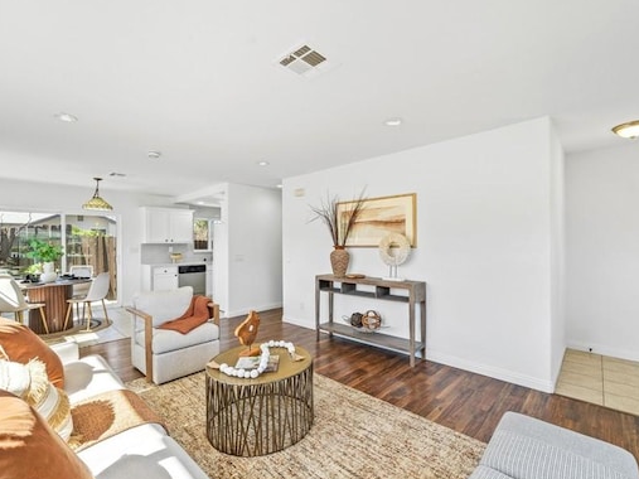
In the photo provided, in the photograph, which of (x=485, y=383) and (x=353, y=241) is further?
(x=353, y=241)

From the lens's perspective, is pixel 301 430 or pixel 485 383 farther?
pixel 485 383

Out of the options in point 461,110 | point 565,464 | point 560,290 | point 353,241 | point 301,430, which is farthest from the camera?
point 353,241

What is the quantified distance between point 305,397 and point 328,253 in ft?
8.52

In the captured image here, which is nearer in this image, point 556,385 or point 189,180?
point 556,385

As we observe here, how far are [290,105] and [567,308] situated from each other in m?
4.06

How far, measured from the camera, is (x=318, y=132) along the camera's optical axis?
3.27m

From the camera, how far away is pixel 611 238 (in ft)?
11.9

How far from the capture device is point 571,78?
2116 mm

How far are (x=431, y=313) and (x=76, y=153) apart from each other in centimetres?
460

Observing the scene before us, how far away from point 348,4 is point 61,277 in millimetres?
6124

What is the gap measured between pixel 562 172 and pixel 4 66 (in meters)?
5.04

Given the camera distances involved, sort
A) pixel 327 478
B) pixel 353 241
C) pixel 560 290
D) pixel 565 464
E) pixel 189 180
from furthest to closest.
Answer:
pixel 189 180
pixel 353 241
pixel 560 290
pixel 327 478
pixel 565 464

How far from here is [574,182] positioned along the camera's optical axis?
12.7 ft

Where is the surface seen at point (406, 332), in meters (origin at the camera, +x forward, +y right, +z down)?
(3.86, 1.07, 1.13)

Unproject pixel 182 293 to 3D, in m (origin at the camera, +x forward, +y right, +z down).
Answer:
(3.57, -1.50, 0.59)

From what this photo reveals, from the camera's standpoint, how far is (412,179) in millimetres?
3794

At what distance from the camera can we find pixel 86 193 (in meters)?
6.49

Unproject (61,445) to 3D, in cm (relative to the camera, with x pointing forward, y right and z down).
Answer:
(97, -76, 61)

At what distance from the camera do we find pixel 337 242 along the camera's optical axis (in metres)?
4.41

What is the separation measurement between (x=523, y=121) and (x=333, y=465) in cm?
317

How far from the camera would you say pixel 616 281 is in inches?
141

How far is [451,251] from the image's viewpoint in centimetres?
345
